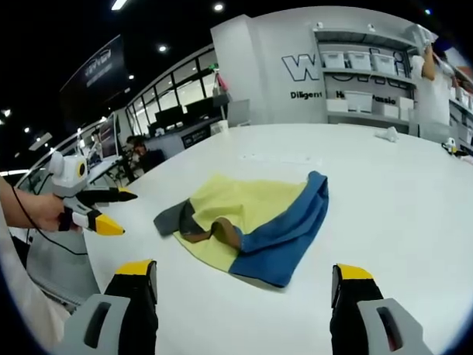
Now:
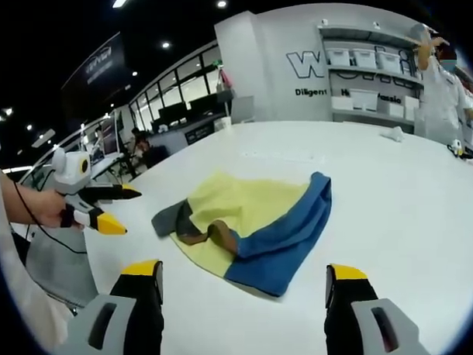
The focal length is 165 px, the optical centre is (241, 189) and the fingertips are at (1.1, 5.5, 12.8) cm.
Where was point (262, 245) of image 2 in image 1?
[265, 239]
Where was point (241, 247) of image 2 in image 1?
[245, 243]
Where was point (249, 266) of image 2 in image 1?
[252, 260]
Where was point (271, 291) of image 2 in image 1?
[275, 282]
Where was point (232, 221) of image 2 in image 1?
[234, 218]
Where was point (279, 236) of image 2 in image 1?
[280, 230]
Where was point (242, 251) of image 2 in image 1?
[245, 246]
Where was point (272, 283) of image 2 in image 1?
[275, 275]
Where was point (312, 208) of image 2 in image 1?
[310, 204]
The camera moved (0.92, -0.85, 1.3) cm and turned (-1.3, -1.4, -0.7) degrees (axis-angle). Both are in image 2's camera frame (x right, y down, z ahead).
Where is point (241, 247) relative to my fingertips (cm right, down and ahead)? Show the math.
Match in image 1: (245, 243)
Lens distortion: small
Corrected for the turn = (245, 243) rotated by (1.3, 1.4, 0.7) degrees = (248, 239)
Disparity in y = 239 − 247 = -8 px, too small to triangulate
Depth by eye ≈ 22.0 cm
Right of the camera ≈ 0.1 cm
Down from the camera ≈ 8.0 cm
From the fingertips = (right, down, depth) − fingertips = (0.1, 8.0, 22.0) − (1.1, 5.5, 12.8) = (-1.0, 2.5, 9.2) cm
Is that point where the fingertips would close? no
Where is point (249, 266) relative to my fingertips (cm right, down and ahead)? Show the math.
Match in image 1: (252, 260)
Lens distortion: too large to triangulate
Depth by eye ≈ 20.3 cm
Right of the camera ≈ 1.1 cm
Down from the camera ≈ 10.2 cm
From the fingertips = (right, down, depth) − fingertips = (1.1, 10.2, 20.3) − (1.1, 5.5, 12.8) = (0.0, 4.7, 7.5) cm
Is that point where the fingertips would close? no
